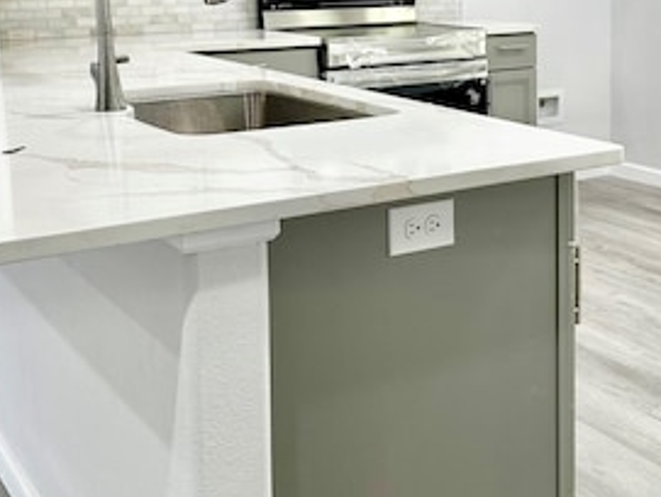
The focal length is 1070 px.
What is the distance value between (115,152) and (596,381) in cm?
175

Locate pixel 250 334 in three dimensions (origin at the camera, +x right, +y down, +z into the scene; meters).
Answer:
(-0.10, 0.11, 1.50)

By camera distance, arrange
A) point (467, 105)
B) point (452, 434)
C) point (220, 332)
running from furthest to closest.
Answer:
point (467, 105), point (452, 434), point (220, 332)

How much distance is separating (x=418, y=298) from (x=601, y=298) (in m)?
2.16

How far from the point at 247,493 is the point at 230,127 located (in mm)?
1336

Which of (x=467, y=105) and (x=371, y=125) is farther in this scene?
(x=467, y=105)

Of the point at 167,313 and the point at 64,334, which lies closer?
the point at 167,313

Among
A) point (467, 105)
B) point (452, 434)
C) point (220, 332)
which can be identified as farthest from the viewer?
point (467, 105)

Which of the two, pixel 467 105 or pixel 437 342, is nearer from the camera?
pixel 437 342

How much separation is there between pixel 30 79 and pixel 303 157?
138 cm

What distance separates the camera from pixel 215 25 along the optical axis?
4564 mm

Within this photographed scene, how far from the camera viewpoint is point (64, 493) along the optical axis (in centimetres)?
224

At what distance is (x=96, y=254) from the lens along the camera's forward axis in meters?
1.82

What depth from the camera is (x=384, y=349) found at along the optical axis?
1.68 m

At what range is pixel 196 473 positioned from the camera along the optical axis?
1527 mm

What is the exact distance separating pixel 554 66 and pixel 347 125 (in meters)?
3.66

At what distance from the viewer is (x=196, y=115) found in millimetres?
2642

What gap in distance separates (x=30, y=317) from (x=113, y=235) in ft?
3.44

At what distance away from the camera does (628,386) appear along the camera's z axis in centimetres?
297

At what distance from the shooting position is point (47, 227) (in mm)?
1305

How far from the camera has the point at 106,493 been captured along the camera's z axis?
1.94 meters

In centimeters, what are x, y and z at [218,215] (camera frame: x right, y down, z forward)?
(-14, -4, 137)

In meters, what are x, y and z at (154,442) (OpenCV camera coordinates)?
(-0.25, 0.28, 1.65)
